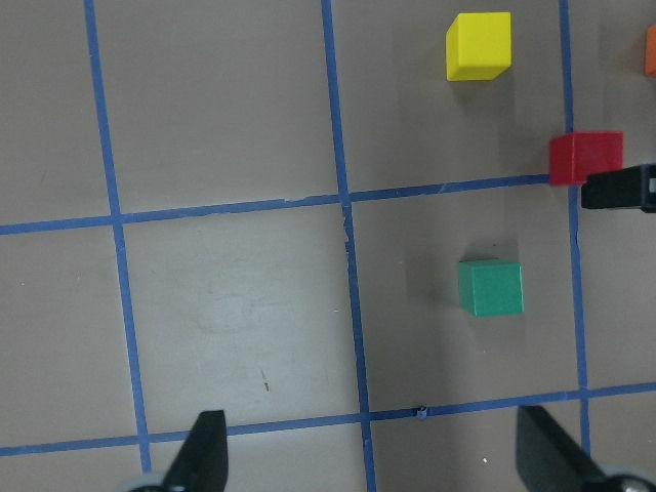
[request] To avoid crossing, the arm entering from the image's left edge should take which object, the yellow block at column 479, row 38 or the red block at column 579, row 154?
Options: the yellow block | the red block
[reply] the yellow block
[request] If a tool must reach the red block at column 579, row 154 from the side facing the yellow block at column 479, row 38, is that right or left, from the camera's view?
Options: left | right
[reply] left
